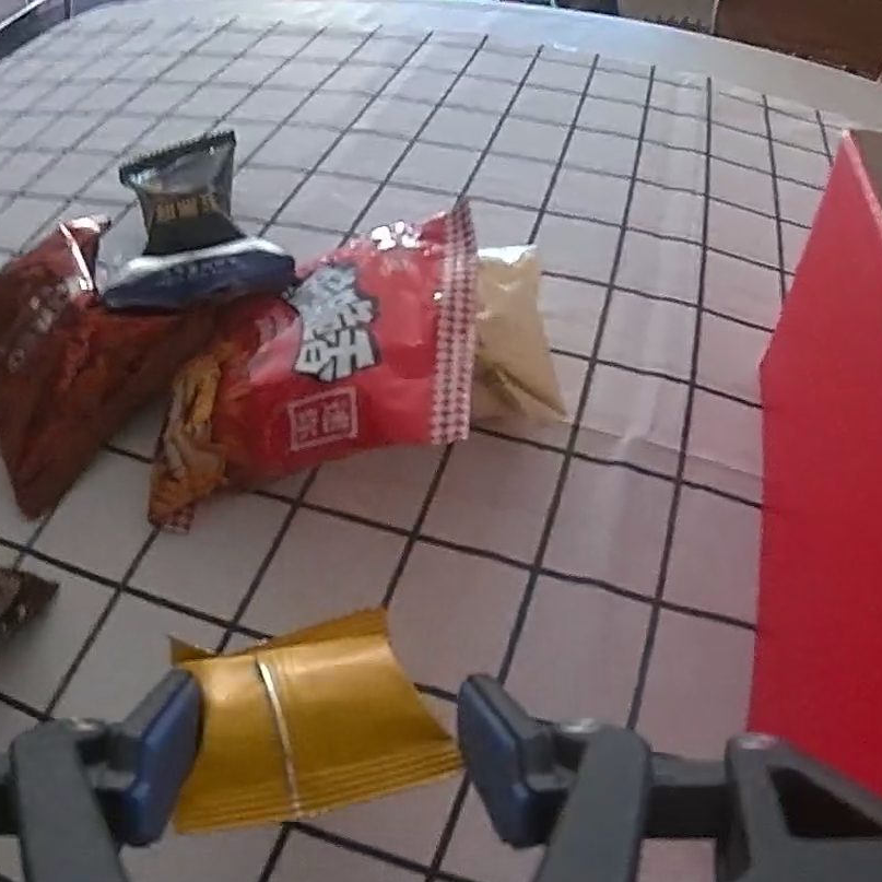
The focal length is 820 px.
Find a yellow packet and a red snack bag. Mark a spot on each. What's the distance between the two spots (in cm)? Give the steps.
Yellow packet: pixel (312, 719), depth ≈ 13.9 cm
Red snack bag: pixel (361, 359), depth ≈ 22.5 cm
Gap across the image ≈ 7.9 cm
Depth gap = 22.5 - 13.9 = 8.6 cm
Distance = sqrt(gap across the image^2 + depth gap^2) = sqrt(7.9^2 + 8.6^2) = 11.7 cm
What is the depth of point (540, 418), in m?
0.254
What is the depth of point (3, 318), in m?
0.273
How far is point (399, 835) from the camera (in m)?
0.195
